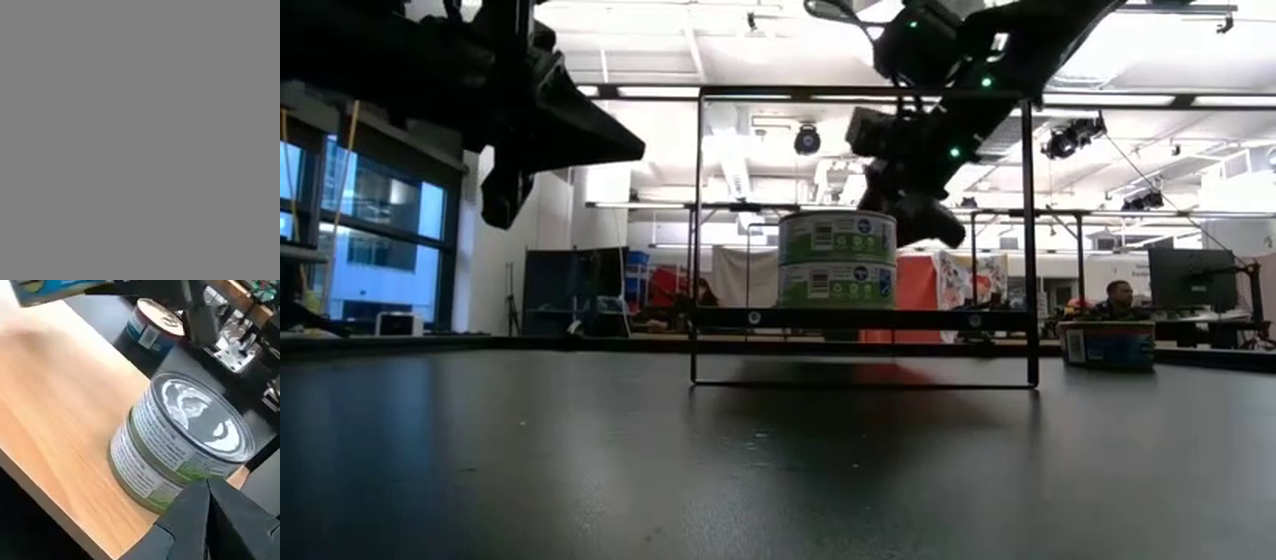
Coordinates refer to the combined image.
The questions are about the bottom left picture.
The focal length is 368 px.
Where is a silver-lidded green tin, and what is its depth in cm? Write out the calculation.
Pixel: (180, 440)
Endpoints: (147, 391), (231, 475)
Apparent size = sqrt((231 - 147)^2 + (475 - 391)^2) = 119 px
Actual size ≈ 7.6 cm
Depth = focal length * actual size / apparent size = 368 * 7.6 / 119 = 23.5 cm
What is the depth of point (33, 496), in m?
0.211
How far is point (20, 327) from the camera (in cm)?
31.1
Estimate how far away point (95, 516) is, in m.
0.217
